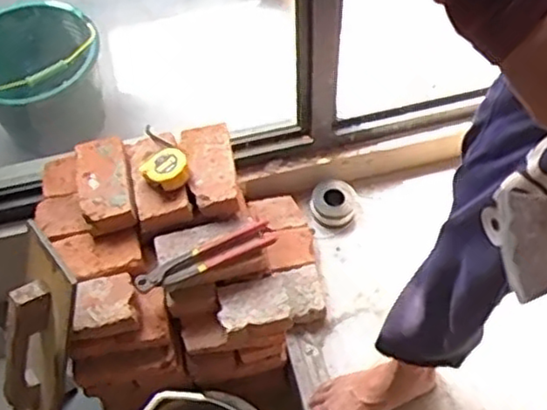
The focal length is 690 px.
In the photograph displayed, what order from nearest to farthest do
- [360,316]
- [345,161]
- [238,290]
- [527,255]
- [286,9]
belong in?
[527,255]
[238,290]
[360,316]
[345,161]
[286,9]

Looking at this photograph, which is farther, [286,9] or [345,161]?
[286,9]

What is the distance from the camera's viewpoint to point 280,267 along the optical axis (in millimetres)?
1201

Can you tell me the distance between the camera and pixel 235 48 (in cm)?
193.8

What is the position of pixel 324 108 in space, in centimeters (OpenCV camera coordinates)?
(9.0, -17.2, 122.7)

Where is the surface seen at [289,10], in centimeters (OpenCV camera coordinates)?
(4.1, -51.4, 180.9)

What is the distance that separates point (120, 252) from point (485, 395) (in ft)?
2.074

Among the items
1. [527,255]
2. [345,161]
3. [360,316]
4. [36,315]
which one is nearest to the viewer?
[527,255]

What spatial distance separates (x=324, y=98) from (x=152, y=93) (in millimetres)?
652

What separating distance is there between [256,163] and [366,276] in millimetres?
290

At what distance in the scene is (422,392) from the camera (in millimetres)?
1125

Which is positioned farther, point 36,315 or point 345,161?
point 345,161

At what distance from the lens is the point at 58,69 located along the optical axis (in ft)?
4.082

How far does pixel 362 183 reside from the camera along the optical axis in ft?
4.440

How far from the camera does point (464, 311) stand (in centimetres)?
73.0

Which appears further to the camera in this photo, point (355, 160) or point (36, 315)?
point (355, 160)

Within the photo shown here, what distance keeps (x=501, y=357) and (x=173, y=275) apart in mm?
560

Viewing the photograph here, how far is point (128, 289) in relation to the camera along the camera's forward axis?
101.4cm

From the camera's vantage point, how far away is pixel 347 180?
1342 mm

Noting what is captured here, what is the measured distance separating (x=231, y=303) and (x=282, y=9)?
3.296 feet

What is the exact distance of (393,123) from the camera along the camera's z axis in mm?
1340

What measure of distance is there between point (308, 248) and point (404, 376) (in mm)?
298

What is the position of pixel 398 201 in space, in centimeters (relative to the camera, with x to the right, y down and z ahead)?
(24.1, -0.6, 132.7)
